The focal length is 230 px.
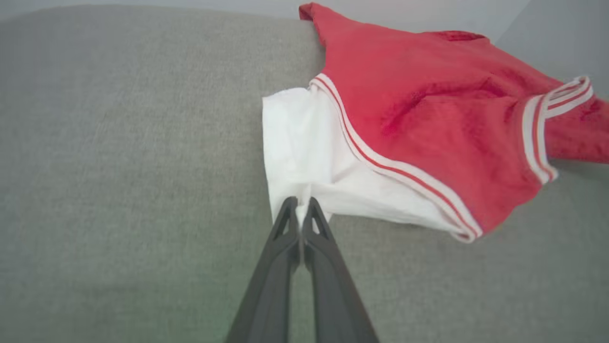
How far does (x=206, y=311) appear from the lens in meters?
0.13

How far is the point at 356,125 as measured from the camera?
166mm

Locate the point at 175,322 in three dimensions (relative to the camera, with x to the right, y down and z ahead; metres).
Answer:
(-0.070, 0.086, 0.124)

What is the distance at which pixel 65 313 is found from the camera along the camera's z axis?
0.12 m

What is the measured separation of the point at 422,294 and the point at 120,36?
13.88 inches

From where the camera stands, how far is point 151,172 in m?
0.16

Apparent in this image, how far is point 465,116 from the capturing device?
0.539ft

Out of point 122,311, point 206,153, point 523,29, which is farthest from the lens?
point 523,29

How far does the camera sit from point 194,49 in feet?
0.75

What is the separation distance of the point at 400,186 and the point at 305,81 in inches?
5.12

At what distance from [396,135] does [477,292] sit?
0.12 meters

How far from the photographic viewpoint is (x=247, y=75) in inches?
8.49

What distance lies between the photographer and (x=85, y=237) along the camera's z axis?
0.14 m

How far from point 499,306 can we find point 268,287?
0.577ft

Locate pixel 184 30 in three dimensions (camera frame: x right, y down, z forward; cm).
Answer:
(-12.8, -14.5, 24.5)

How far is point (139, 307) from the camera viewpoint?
0.12 meters

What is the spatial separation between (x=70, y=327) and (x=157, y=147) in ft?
0.38

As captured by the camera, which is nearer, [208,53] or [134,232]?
[134,232]

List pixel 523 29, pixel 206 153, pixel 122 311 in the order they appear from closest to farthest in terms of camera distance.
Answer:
pixel 122 311, pixel 206 153, pixel 523 29

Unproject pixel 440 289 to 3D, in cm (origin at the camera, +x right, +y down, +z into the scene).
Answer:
(8.8, 8.0, 14.8)

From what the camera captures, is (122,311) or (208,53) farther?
(208,53)

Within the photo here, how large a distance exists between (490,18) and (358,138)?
59.1 cm

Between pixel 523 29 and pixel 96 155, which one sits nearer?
pixel 96 155
